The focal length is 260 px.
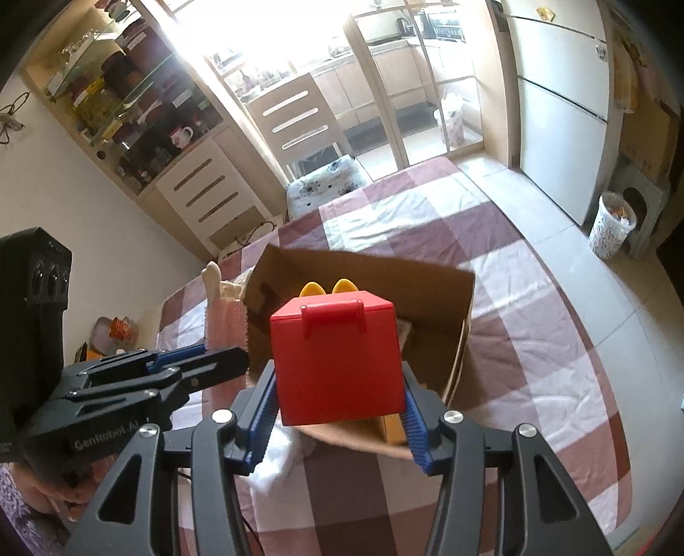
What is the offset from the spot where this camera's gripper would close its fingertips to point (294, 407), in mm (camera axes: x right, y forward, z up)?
(-19, -33, -11)

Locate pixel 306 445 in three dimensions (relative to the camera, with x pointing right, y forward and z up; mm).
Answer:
(-45, 319, -218)

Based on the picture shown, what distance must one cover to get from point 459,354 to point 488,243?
28.3 cm

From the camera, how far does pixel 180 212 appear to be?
1070 millimetres

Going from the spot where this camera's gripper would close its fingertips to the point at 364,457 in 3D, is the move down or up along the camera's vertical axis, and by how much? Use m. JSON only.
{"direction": "down", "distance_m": 0.178}

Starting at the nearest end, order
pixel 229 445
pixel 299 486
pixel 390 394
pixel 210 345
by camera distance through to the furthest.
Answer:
1. pixel 229 445
2. pixel 390 394
3. pixel 210 345
4. pixel 299 486

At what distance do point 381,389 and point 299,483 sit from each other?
30.9 centimetres

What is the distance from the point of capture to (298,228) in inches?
22.08

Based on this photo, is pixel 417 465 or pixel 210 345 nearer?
pixel 210 345

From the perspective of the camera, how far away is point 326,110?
1092 millimetres

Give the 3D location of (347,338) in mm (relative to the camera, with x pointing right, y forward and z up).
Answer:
(3, 103, -20)

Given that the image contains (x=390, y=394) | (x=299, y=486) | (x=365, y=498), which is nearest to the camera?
(x=390, y=394)

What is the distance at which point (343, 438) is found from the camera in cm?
16.9

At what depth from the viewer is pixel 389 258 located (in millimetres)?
222

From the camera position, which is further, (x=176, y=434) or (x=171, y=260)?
(x=171, y=260)

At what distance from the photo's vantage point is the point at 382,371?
99 mm

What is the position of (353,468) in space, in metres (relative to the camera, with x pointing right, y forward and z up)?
(0.019, 0.280, -0.231)

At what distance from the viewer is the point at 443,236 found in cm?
40.6

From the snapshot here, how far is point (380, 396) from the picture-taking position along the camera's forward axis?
98mm

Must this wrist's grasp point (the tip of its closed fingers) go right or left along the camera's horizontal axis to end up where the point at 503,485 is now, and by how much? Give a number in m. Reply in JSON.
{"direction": "right", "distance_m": 0.054}

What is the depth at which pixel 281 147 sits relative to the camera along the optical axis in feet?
3.909

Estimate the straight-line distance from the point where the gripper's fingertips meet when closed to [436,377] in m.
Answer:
0.220

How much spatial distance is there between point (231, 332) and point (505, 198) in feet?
5.338

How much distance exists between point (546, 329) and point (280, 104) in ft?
4.441

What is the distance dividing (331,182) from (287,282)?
37.88 inches

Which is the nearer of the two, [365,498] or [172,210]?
[365,498]

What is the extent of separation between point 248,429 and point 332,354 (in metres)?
0.044
